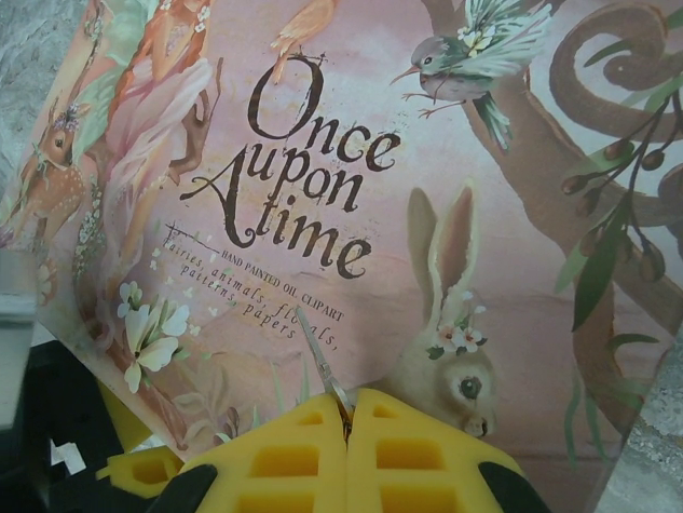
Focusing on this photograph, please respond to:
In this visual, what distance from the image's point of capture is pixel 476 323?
0.10 meters

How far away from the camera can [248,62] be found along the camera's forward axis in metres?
0.15

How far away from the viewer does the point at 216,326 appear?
139 millimetres

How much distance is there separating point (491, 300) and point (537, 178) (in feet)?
0.10

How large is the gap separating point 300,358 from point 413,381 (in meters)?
0.03

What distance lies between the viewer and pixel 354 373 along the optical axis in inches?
4.50

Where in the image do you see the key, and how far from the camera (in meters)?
(322, 363), 0.119 meters

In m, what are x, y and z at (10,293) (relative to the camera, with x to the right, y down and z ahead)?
(-0.087, 0.010, 0.109)

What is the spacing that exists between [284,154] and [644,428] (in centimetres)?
15.0

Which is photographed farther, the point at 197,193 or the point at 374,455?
the point at 197,193

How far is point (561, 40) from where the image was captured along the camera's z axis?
0.10m

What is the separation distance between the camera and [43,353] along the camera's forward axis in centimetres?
16.1

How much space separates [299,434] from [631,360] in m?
0.07

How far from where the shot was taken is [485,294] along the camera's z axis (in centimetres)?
10.3

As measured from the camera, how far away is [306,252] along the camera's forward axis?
0.13 meters

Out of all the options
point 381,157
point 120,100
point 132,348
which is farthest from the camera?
point 120,100

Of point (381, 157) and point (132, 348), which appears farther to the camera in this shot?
point (132, 348)

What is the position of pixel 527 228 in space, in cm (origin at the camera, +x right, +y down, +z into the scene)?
(4.5, -0.7, 10.1)
